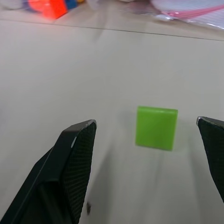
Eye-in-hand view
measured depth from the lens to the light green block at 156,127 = 13.4 cm.
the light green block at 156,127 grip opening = 2.8 cm.
